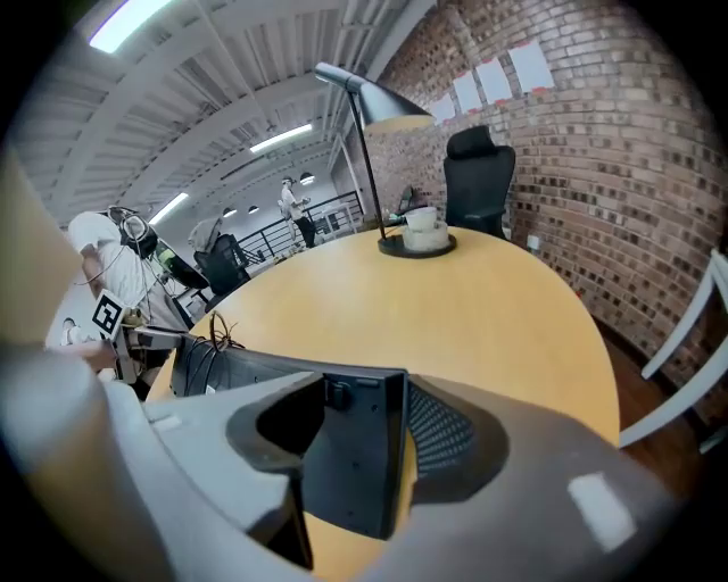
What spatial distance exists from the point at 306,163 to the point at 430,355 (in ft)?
19.019

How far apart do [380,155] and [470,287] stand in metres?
3.262

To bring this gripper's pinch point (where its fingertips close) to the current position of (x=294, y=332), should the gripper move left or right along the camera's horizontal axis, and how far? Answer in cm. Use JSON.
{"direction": "left", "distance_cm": 11.6}

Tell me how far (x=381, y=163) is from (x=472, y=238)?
3097mm

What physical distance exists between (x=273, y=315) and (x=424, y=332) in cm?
31.6

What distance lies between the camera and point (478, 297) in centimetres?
22.0

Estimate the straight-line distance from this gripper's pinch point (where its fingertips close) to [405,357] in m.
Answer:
0.096

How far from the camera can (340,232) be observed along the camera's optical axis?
426.2 centimetres

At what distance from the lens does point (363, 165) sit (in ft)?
11.136

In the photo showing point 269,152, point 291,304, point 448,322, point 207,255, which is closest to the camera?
point 448,322

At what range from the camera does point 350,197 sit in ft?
14.543

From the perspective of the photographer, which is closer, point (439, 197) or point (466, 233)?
point (466, 233)

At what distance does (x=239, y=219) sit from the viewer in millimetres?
4458

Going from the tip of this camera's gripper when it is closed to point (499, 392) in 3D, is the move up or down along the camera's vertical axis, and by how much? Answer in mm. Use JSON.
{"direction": "down", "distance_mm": 38}

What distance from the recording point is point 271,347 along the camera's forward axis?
0.867 feet

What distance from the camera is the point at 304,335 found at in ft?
0.874

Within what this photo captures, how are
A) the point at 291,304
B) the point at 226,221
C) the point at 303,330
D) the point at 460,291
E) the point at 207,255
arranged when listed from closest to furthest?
the point at 460,291 < the point at 303,330 < the point at 291,304 < the point at 207,255 < the point at 226,221

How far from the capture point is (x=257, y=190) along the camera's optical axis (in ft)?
13.967

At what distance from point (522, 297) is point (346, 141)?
5.171 metres

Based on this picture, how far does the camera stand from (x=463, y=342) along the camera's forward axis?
173 millimetres

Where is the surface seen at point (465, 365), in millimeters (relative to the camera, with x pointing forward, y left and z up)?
(150, -102, -76)

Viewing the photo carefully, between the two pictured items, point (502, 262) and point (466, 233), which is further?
point (466, 233)

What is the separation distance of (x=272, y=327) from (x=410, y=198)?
230.3 centimetres

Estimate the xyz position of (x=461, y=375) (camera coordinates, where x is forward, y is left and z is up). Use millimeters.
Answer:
(144, -93, -83)

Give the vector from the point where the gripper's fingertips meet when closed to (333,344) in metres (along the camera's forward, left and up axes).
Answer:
(0.125, 0.036, -0.023)

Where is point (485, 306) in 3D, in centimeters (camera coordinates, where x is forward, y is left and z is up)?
(20.3, -16.1, -2.1)

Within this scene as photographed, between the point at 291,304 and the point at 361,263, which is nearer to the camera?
the point at 291,304
